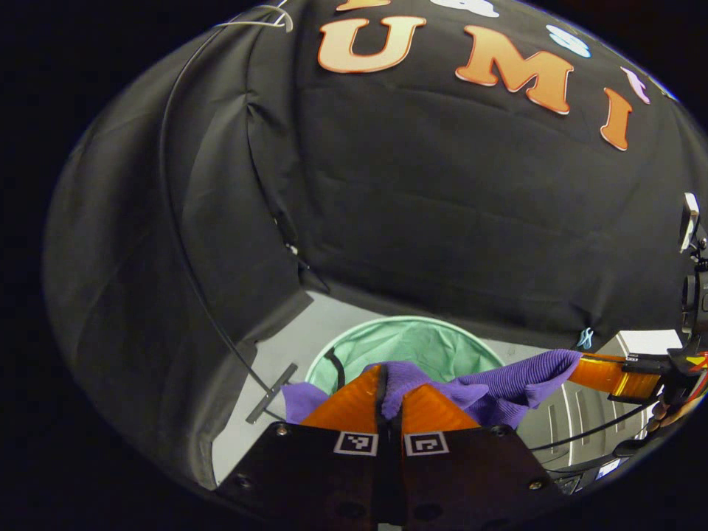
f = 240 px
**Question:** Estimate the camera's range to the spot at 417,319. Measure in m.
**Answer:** 0.410 m

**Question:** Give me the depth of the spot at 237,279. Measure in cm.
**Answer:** 73.0 cm

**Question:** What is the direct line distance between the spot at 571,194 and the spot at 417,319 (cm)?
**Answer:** 61.8 cm

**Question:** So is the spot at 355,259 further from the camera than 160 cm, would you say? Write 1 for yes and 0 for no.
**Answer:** 0

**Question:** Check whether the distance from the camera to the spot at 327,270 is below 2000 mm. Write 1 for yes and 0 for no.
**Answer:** 1

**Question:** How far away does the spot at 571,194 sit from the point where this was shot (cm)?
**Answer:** 43.2 cm

